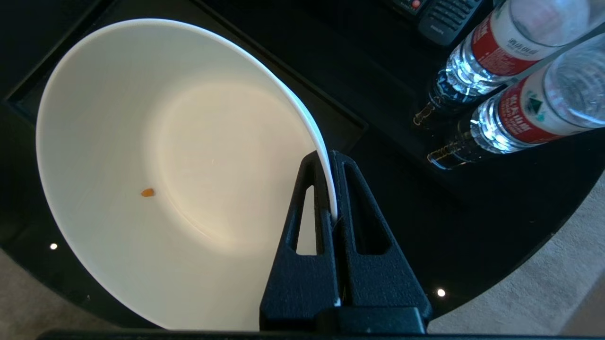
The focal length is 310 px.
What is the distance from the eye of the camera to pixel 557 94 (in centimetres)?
22.3

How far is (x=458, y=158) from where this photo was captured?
1.176 ft

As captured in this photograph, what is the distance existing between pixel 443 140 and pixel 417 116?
0.136 ft

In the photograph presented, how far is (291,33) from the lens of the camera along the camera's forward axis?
0.398 metres

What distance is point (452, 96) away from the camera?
0.354m

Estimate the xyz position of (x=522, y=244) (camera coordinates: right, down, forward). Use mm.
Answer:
(248, 85, 341)

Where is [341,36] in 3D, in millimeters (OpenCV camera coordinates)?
(49, -173, 395)

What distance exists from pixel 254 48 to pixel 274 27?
42 millimetres

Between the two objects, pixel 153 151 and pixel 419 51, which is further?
pixel 419 51

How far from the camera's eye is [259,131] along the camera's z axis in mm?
161

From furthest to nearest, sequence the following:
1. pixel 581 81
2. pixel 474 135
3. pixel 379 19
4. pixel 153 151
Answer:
pixel 379 19, pixel 474 135, pixel 581 81, pixel 153 151

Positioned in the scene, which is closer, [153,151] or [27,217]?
[153,151]

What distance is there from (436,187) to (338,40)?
0.222 m

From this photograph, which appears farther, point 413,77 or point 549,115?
point 413,77

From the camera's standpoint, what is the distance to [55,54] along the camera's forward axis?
0.393m

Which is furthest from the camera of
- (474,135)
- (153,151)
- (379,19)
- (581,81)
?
(379,19)

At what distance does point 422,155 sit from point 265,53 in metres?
0.232

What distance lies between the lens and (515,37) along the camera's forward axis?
0.245 metres

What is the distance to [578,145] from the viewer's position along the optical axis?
1.164ft

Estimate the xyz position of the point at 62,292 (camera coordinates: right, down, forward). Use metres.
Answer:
(-0.272, 0.139, 0.340)

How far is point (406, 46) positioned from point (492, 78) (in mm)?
126

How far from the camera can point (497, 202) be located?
35.2 cm

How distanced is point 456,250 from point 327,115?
0.708 feet
